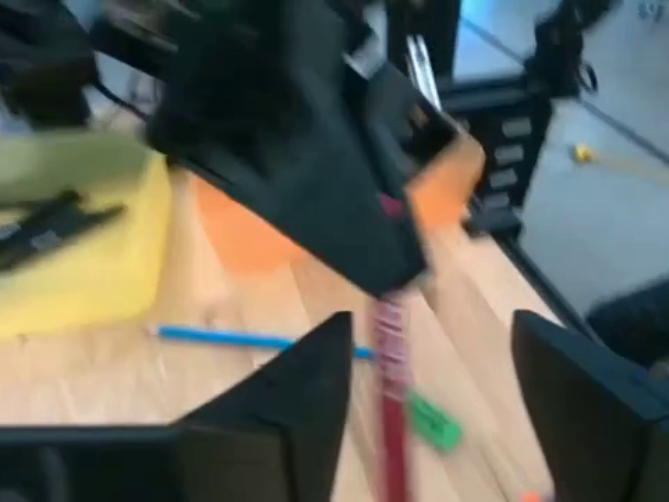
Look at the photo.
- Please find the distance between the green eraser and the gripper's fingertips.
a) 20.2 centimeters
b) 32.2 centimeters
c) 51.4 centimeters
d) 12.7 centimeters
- a) 20.2 centimeters
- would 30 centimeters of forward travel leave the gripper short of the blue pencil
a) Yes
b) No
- b) No
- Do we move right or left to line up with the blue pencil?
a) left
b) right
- a) left
